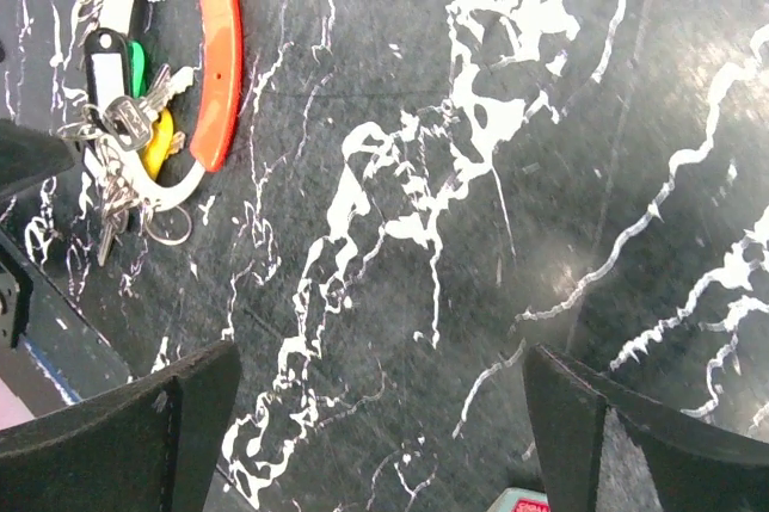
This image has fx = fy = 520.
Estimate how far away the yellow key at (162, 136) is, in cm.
26.0
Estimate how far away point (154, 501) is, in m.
0.095
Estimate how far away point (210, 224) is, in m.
0.256
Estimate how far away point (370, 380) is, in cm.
22.8
